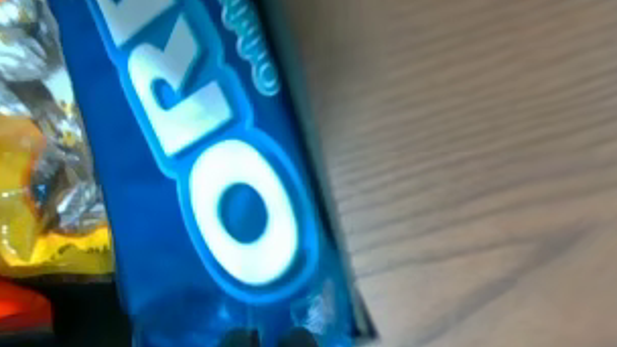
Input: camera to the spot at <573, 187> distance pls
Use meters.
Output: About 0.255 m
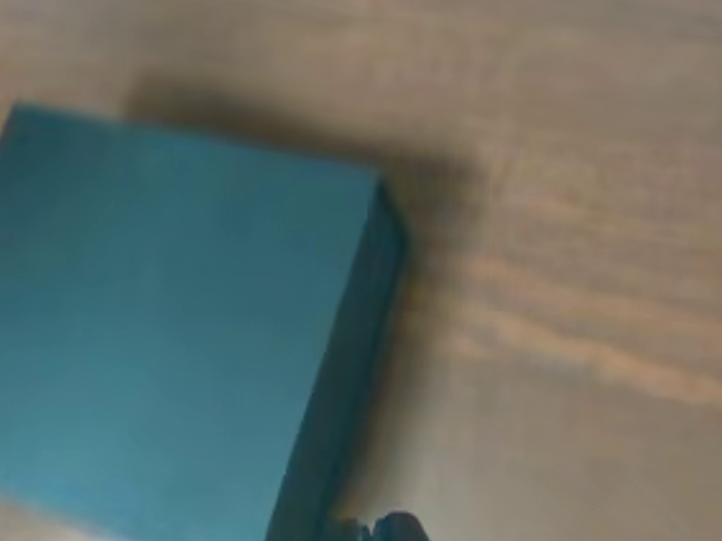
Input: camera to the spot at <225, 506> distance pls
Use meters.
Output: About 0.335 m
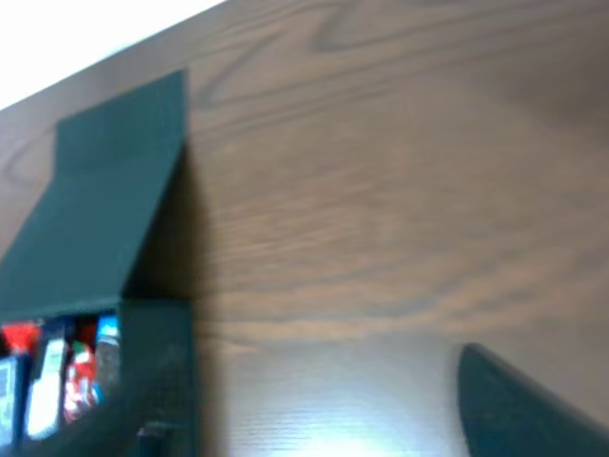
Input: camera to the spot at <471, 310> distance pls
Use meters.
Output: About 0.277 m
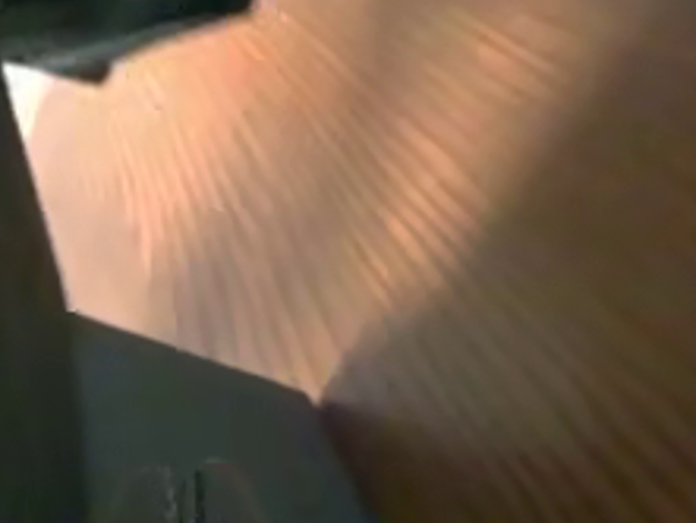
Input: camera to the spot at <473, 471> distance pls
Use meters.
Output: About 0.239 m
